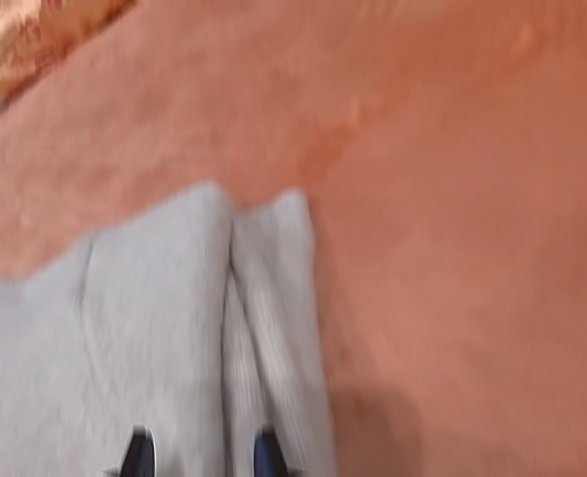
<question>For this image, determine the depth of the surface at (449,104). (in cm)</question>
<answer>The surface at (449,104) sits about 26.8 cm away.</answer>
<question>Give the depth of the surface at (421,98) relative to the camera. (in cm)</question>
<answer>Roughly 28.1 cm.</answer>
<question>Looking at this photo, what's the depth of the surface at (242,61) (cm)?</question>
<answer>Around 42.3 cm.</answer>
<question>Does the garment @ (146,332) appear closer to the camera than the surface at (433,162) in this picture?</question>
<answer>Yes</answer>
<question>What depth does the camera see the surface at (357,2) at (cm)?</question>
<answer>It's about 40.2 cm away.</answer>
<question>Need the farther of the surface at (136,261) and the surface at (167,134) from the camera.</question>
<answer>The surface at (167,134) is further.</answer>
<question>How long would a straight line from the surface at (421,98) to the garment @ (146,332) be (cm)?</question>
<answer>Roughly 22.5 cm in a straight line.</answer>
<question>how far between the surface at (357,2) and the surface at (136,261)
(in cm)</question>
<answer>Around 34.4 cm.</answer>
